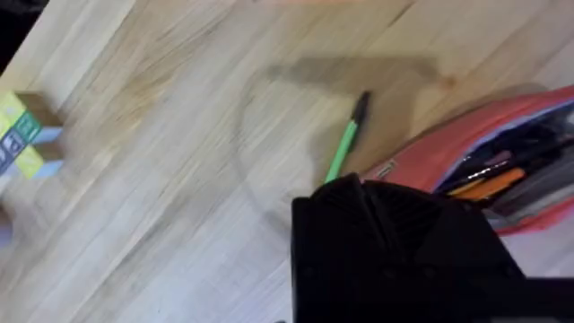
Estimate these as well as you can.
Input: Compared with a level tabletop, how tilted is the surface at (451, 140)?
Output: Approx. 77 deg.
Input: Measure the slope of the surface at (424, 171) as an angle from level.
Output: Approx. 59 deg.
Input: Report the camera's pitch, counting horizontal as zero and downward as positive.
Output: Approx. 78 deg.
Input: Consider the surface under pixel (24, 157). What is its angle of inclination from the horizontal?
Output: Approx. 3 deg.
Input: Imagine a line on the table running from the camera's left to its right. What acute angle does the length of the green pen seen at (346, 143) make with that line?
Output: Approx. 69 deg.
